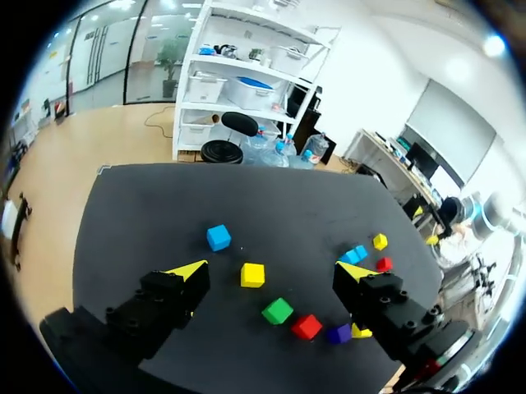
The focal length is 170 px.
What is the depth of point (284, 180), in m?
0.488
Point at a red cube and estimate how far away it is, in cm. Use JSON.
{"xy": [307, 326], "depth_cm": 20.4}
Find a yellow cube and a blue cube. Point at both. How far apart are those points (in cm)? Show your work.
Yellow cube: pixel (252, 272), depth ≈ 24.2 cm
Blue cube: pixel (218, 237), depth ≈ 26.4 cm
Gap across the image ≈ 7.5 cm
Depth gap = 26.4 - 24.2 = 2.2 cm
Total distance = √(gap across the image² + depth gap²) = √(7.5² + 2.2²) = 7.8 cm
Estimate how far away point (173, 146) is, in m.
1.340
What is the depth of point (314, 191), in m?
0.506
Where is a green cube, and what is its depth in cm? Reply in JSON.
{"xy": [278, 311], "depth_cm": 21.2}
